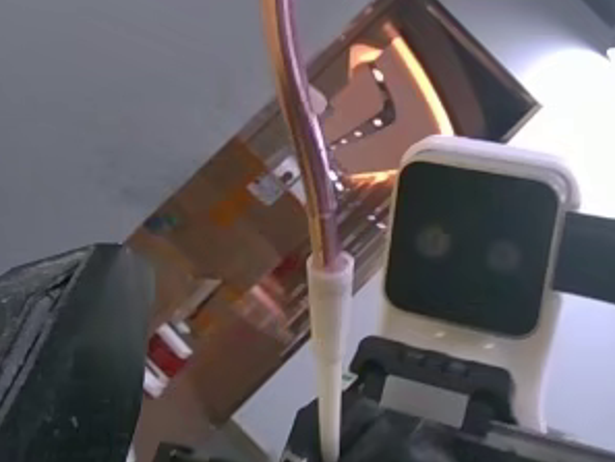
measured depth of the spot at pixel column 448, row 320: 19.8 cm.
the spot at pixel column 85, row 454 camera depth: 7.7 cm.
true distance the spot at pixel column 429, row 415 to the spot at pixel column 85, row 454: 11.4 cm.
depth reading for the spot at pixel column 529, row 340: 19.4 cm.
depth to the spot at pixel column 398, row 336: 20.3 cm.
